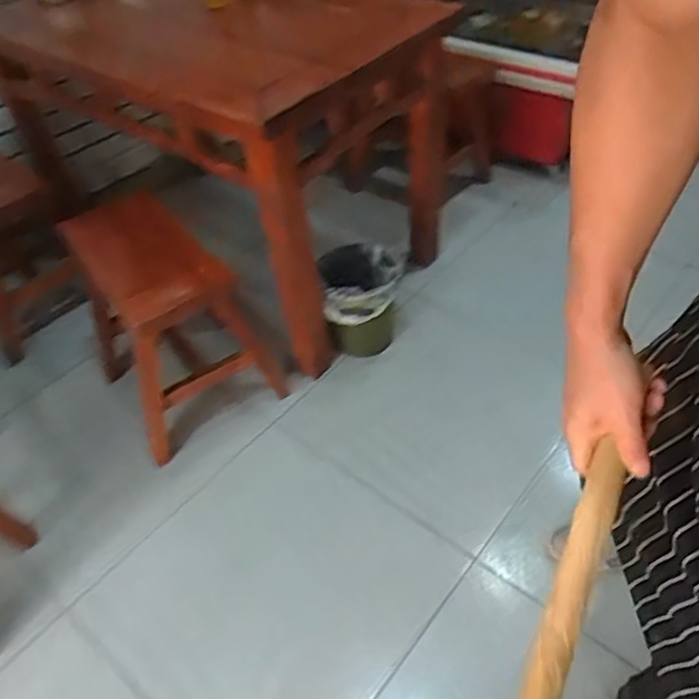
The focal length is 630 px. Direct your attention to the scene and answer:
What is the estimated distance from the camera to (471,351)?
74.20 inches

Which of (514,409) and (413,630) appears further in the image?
(514,409)

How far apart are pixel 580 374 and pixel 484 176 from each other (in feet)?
6.362

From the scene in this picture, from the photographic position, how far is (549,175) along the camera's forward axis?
7.622 ft

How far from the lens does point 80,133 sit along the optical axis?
2.267 m

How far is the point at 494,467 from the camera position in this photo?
66.16 inches

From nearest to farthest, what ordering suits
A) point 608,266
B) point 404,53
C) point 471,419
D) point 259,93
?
point 608,266
point 259,93
point 404,53
point 471,419

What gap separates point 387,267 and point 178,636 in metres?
0.982

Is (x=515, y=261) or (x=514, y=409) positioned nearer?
(x=514, y=409)

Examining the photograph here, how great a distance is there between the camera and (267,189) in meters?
1.285

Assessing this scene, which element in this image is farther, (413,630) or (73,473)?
(73,473)

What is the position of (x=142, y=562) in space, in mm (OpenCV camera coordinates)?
(-455, 469, 1401)

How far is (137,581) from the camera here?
1378mm

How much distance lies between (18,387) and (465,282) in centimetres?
135.9

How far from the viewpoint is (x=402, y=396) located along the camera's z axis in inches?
69.22

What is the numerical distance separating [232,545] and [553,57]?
5.924ft

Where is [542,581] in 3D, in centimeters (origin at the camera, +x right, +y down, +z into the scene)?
(42.2, 50.5, 135.7)

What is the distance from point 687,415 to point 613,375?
0.652ft

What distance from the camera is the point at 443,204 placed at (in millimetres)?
2221

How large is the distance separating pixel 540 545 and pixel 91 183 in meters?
2.023

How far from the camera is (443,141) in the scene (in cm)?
218.8

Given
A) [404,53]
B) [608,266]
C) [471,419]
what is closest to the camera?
[608,266]

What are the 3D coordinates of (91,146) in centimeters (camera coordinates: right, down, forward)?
(-92.8, -73.3, 231.3)
